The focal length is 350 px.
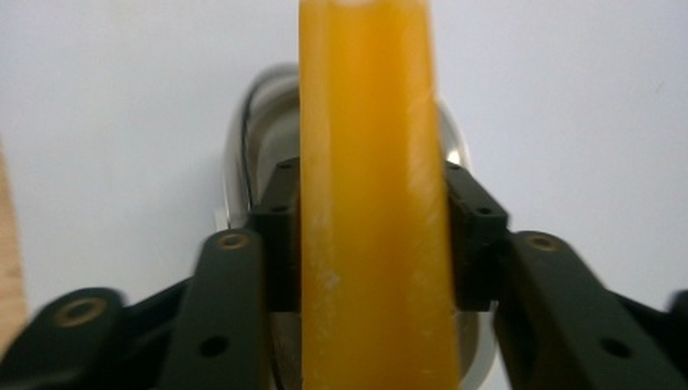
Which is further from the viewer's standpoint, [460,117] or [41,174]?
[460,117]

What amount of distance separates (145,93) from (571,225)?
232 mm

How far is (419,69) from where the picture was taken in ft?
0.25

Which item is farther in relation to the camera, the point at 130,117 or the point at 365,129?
the point at 130,117

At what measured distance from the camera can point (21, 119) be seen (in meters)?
0.15

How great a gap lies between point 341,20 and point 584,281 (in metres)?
0.07

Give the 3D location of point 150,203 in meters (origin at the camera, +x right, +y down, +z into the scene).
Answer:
(-0.086, 0.004, 0.155)

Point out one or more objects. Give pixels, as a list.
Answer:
- shiny metal bowl (247, 137)

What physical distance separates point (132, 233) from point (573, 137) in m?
0.24

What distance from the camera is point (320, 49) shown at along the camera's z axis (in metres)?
0.08

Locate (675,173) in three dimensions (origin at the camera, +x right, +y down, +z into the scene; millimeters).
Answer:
(207, -14, 219)

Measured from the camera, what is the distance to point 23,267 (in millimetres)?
141

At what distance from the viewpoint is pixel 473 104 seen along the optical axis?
0.654ft

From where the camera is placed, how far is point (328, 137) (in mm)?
76

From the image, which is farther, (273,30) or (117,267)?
(273,30)

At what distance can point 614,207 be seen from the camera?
0.671ft

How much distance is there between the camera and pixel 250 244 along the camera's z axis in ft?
0.25

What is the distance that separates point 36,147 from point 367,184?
0.16 metres
